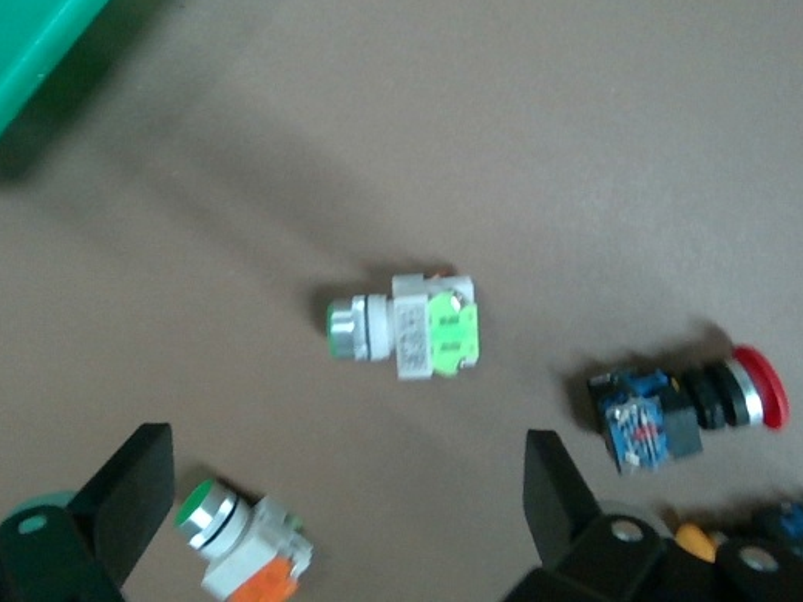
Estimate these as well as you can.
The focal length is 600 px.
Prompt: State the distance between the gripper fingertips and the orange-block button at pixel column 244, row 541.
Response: Measured from the fingertips, the orange-block button at pixel column 244, row 541 is 5.6 in away.

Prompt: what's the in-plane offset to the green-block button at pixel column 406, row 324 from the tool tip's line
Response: The horizontal and vertical correction to target the green-block button at pixel column 406, row 324 is 0.7 in to the right and 0.8 in up.

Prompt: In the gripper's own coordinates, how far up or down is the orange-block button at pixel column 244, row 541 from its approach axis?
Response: The up/down move of the end effector in its own frame that lines it up with the orange-block button at pixel column 244, row 541 is 3.4 in down.

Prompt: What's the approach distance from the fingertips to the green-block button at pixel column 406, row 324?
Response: In the gripper's forward direction, the gap from the tips to the green-block button at pixel column 406, row 324 measures 3.2 in.

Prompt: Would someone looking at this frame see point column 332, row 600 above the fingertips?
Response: No.

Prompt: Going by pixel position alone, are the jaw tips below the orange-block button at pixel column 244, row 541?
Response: No.

